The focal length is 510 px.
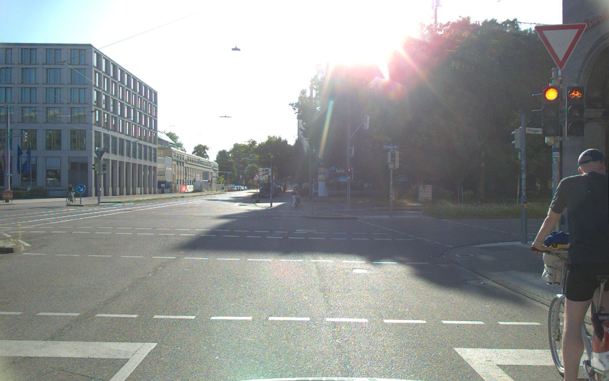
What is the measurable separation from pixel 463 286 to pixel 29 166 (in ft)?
259

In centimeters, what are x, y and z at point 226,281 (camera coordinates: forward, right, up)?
(860, -140, -151)

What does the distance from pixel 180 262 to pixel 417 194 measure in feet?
133

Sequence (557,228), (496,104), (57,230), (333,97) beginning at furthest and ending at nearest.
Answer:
(333,97), (496,104), (57,230), (557,228)

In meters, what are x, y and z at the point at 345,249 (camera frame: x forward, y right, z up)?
(13.47, 0.95, -1.56)

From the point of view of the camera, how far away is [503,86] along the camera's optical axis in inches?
1707

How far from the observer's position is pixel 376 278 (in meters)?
9.28

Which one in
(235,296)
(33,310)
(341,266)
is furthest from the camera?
(341,266)

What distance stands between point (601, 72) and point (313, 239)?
9.07 metres

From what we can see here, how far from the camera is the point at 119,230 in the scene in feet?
56.7

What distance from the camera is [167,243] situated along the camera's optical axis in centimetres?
1386

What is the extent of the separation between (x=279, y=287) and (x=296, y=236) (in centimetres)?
886

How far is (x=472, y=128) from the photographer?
1780 inches

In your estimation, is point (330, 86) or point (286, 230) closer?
point (286, 230)

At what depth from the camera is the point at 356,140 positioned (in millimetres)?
46305

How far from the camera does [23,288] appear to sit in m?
7.71

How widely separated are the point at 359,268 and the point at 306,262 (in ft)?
4.07

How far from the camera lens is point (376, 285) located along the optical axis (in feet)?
28.1

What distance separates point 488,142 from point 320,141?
15072mm

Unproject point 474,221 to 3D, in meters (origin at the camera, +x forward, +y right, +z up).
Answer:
(22.68, 7.31, -1.44)

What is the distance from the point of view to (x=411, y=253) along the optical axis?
1305cm

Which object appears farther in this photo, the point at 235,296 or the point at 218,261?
the point at 218,261
